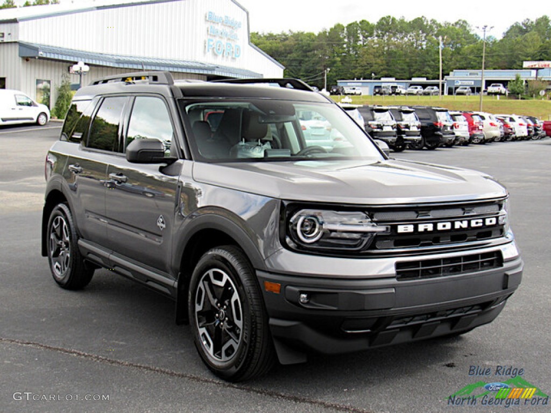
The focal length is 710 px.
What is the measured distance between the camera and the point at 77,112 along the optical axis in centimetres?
677

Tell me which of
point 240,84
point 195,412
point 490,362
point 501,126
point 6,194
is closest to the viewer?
point 195,412

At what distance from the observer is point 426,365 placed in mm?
4637

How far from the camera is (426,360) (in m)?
4.74

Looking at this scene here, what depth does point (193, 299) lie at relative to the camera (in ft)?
15.0

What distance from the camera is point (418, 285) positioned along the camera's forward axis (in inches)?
152

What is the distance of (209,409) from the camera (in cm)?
391

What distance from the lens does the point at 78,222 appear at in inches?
245

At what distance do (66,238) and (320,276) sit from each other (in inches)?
137

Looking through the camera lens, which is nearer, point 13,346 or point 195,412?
point 195,412

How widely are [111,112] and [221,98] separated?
1.21 metres

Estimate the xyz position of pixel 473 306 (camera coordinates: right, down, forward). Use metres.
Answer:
(1.17, 0.59, 4.20)

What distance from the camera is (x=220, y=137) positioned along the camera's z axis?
201 inches

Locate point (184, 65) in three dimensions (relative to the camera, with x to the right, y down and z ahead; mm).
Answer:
(-6338, -9778, 49469)

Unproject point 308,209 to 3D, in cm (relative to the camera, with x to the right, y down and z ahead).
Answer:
(18, 2, 391)

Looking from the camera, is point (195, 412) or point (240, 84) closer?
point (195, 412)

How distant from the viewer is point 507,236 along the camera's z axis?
4.47 m

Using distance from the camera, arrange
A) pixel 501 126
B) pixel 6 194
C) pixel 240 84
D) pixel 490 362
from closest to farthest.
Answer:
pixel 490 362
pixel 240 84
pixel 6 194
pixel 501 126

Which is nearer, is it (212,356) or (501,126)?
(212,356)

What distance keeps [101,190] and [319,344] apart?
2634 millimetres

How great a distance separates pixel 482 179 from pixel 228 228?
1.65 meters

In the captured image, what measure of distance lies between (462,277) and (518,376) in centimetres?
92

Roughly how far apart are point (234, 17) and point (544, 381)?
54.0 meters
